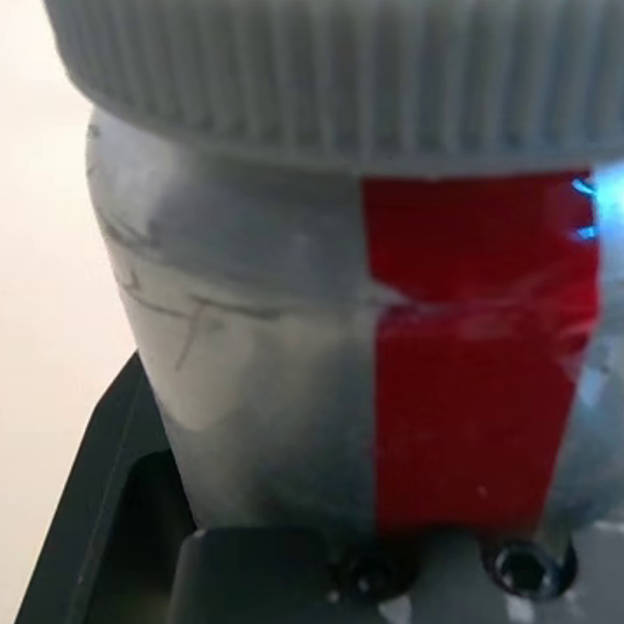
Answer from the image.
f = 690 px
Give the depth of the red strip located at (492,258) relative to the camera.
1: 9.0 in
2: 4.3 in
3: 18.8 in
4: 2.1 in
4
How far back from the lens is the cap?
1: 11.1 in
2: 1.9 in
3: 3.4 in
4: 6.1 in
2
Would a 2 in slot accommodate the red strip located at (492,258) widthwise?
1: No
2: Yes
2
Could you tell me how far apart the red strip located at (492,258) and the cap located at (240,49) really are?
1: 1.0 in
2: 0.5 in
1
